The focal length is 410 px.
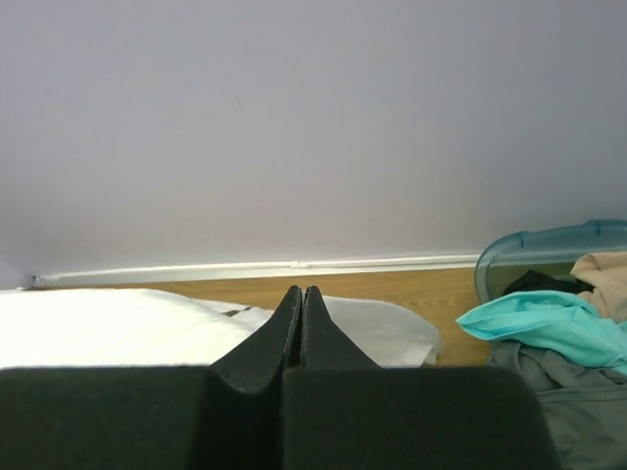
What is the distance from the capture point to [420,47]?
1.336ft

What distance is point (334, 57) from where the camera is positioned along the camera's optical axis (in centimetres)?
42.7

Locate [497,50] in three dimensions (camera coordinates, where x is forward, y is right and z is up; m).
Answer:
(0.399, 0.179, 0.180)

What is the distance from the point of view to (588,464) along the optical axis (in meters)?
0.377

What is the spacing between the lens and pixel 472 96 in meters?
0.441

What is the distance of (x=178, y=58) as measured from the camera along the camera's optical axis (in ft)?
1.480

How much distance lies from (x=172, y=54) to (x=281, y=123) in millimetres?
141

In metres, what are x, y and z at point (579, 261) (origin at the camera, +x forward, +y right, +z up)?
(0.524, 0.345, -0.034)

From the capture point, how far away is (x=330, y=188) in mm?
582

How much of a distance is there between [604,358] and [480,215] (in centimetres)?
23.7

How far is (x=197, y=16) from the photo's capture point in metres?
0.413

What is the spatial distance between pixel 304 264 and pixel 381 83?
0.367 m

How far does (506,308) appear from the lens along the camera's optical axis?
487 millimetres

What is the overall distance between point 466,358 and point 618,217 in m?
0.282

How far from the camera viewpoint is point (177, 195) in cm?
63.6

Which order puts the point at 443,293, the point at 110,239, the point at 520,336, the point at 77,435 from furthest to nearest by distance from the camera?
the point at 110,239, the point at 443,293, the point at 520,336, the point at 77,435

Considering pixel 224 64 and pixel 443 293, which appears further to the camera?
pixel 443 293

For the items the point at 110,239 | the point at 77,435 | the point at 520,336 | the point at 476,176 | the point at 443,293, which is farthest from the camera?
the point at 110,239

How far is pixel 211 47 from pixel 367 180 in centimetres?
25.1

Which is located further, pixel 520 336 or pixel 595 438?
pixel 520 336

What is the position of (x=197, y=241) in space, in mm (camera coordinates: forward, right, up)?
(730, -204, -11)

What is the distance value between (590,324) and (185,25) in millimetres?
527

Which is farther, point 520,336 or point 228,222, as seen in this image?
point 228,222
